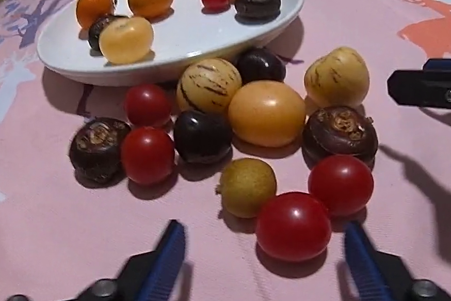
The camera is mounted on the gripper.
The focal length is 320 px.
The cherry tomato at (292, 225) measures 30 mm across.
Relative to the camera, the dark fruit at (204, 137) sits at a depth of 161 mm.
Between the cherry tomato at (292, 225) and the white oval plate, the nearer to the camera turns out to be the cherry tomato.
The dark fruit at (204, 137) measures 31 mm across.
